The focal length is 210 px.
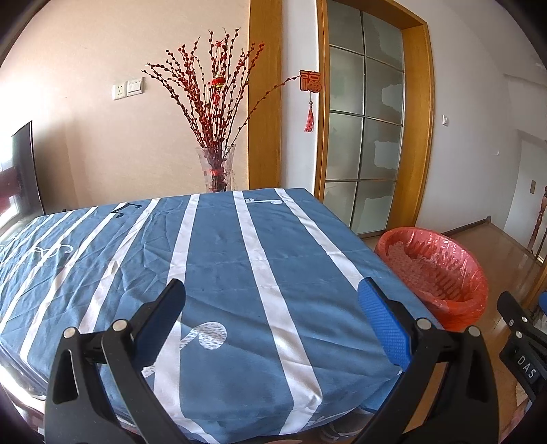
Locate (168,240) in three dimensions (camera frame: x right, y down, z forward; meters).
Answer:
(-0.201, 0.034, 0.372)

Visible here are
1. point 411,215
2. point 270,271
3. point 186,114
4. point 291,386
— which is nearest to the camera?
point 291,386

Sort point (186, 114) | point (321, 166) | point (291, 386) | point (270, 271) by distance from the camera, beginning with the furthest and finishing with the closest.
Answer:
point (321, 166) → point (186, 114) → point (270, 271) → point (291, 386)

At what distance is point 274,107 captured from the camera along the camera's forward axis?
86.9cm

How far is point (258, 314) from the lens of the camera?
0.765 feet

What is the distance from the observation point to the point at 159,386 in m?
0.133

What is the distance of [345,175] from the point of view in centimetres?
146.9

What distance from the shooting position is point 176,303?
0.098 meters

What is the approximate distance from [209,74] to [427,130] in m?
1.492

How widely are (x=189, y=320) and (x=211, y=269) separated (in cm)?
9.8

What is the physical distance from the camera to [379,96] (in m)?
1.232

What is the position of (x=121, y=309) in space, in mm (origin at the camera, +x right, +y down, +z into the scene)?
(-200, 115, 209)

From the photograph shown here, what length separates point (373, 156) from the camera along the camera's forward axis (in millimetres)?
1451

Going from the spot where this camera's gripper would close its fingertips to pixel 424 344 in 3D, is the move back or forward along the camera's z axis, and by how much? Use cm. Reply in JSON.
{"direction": "back", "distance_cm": 8.0}

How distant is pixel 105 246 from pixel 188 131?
0.698 metres

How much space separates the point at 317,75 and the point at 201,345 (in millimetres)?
617

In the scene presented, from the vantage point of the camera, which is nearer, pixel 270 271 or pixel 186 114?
pixel 270 271

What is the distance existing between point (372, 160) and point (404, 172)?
331mm

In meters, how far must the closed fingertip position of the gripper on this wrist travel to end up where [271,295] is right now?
0.143

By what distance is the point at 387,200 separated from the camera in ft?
5.504

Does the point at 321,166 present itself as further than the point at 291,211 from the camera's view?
Yes

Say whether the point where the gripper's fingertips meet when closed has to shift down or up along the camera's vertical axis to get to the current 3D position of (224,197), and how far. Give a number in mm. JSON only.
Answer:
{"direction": "up", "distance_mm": 110}

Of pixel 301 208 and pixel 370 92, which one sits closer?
pixel 301 208

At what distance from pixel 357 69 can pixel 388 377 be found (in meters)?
1.649

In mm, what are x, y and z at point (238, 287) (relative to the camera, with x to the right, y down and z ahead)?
(-45, 86, 273)

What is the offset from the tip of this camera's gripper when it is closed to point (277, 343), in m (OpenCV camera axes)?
(0.006, 0.092, 0.065)

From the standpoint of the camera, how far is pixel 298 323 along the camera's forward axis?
0.724 feet
